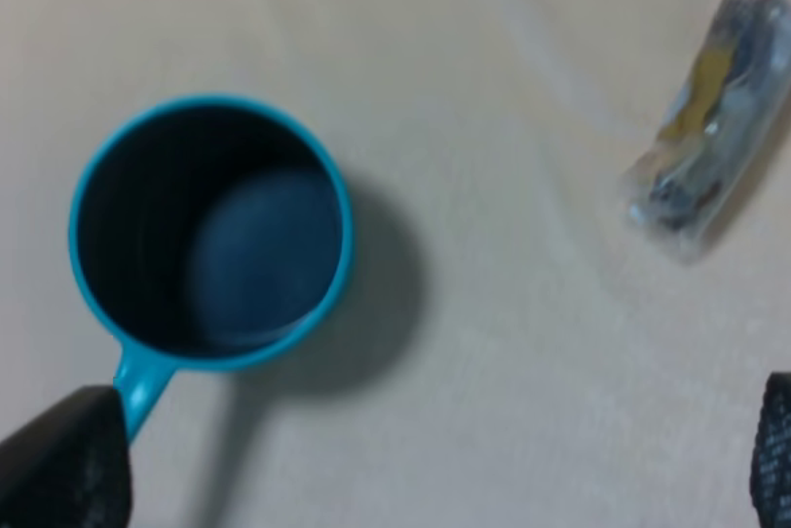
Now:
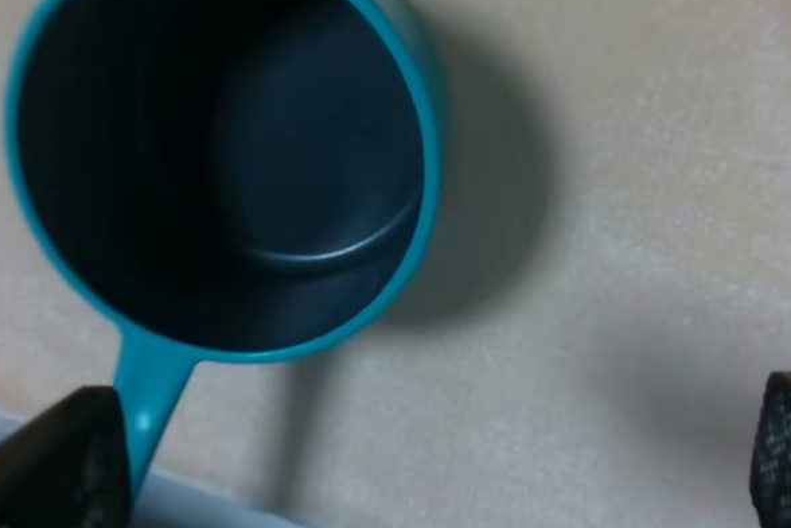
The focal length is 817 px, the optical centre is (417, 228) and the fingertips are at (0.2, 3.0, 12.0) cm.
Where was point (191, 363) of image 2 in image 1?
[171, 369]
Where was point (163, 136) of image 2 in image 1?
[157, 244]
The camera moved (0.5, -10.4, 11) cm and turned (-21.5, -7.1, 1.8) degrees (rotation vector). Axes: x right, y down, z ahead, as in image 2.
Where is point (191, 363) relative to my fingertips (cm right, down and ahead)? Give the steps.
In image 1: (171, 369)
Lens distortion: small
With the camera's turn undone = (171, 369) rotated by (21.5, 7.1, -1.8) degrees = (278, 65)
Shift in y = 65 - 363 = -298 px
Pixels from centre = 65 - 228 = -163 px
Depth = (focal length · move down - pixels from centre · move ahead) / shift = (817 · (-10.4) - (-163) · 11) / (-298) = (-8496.8 - (-1793)) / (-298) = -6703.8 / (-298) = 22.5 cm
Right of the camera = (x - centre x) · depth / focal length = (191 - 417) · 22.5 / 817 = -6.2 cm
Down from the camera = (y - centre y) · depth / focal length = (363 - 228) · 22.5 / 817 = 3.7 cm
From the fingertips = (right, down, depth) - fingertips = (-6.2, 3.7, 22.5) - (0.2, 3.0, 12.0) = (-6.4, 0.7, 10.5) cm
Would closing now pinch that exact spot? no
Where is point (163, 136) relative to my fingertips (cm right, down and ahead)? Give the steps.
In image 1: (157, 244)
Lens distortion: small
With the camera's turn undone = (157, 244) rotated by (21.5, 7.1, -1.8) degrees = (249, -64)
Shift in y = -64 - 136 = -200 px
Pixels from centre = -64 - 228 = -292 px
Depth = (focal length · move down - pixels from centre · move ahead) / shift = (817 · (-10.4) - (-292) · 11) / (-200) = (-8496.8 - (-3212)) / (-200) = -5284.8 / (-200) = 26.4 cm
Right of the camera = (x - centre x) · depth / focal length = (163 - 417) · 26.4 / 817 = -8.2 cm
Down from the camera = (y - centre y) · depth / focal length = (136 - 228) · 26.4 / 817 = -3.0 cm
From the fingertips = (right, down, depth) - fingertips = (-8.2, -3.0, 26.4) - (0.2, 3.0, 12.0) = (-8.4, -6.0, 14.4) cm
Would closing now pinch that exact spot? no
